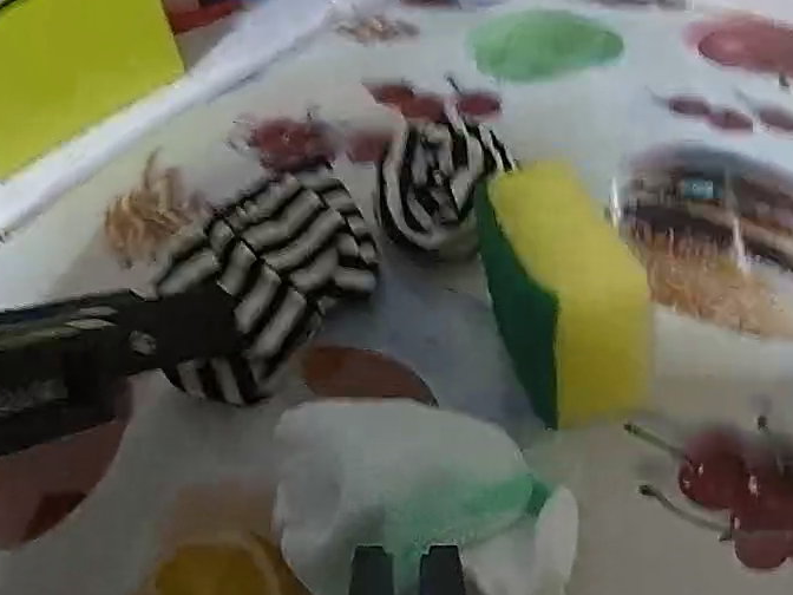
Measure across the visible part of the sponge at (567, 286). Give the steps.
Actual size ≈ 7.1 cm
Endpoints: (539, 162), (598, 422)
Size in pixels = √((598 - 539)² + (422 - 162)²) = 267 px
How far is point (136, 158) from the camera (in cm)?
32.7
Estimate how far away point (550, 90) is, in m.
0.319
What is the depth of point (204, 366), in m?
0.206
